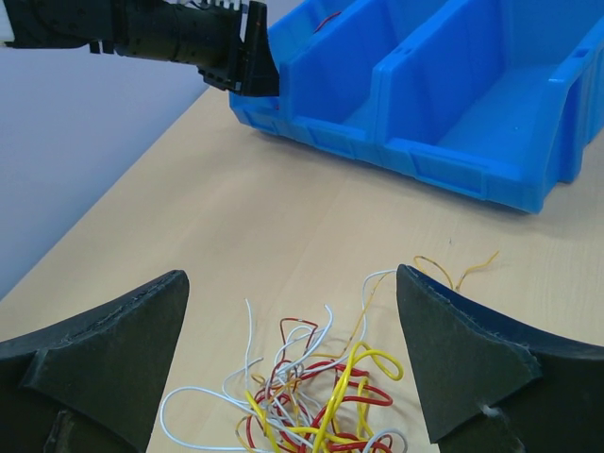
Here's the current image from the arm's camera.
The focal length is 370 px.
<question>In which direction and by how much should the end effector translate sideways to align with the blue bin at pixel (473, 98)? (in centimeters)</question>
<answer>right 19.9</answer>
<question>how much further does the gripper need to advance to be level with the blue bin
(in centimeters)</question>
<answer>30.2</answer>
